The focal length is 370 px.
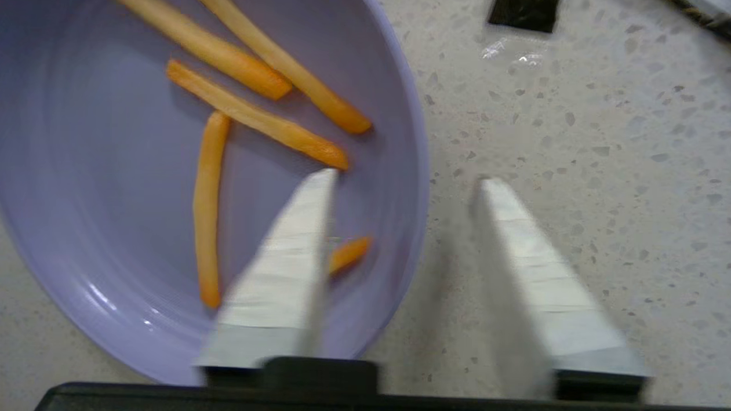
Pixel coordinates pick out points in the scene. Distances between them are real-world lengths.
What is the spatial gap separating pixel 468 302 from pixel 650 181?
81 millimetres

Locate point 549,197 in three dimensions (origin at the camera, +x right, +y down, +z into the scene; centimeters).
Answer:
(7.0, -0.3, 13.9)

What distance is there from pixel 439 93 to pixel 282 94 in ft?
0.213

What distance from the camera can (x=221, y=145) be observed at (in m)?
0.168

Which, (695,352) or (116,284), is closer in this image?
(695,352)

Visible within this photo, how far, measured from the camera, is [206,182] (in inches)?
6.72

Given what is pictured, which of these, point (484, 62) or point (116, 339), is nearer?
point (484, 62)

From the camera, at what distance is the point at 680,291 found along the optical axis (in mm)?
137

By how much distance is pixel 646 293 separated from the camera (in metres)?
0.140

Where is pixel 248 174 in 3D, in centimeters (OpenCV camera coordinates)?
(-5.4, -1.4, 17.0)

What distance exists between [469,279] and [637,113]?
3.37 inches

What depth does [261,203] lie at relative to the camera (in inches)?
6.66

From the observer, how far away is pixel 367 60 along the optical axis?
0.463 feet

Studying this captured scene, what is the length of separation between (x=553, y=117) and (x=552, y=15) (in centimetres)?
3.5

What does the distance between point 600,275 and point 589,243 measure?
0.014m

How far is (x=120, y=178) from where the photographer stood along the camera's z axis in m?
0.187

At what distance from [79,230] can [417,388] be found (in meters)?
0.185

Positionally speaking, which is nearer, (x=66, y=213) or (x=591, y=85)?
(x=591, y=85)

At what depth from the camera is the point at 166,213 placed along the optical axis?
18.3cm

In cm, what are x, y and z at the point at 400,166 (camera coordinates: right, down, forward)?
(1.3, -1.5, 14.3)

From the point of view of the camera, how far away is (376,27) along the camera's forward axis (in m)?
0.128
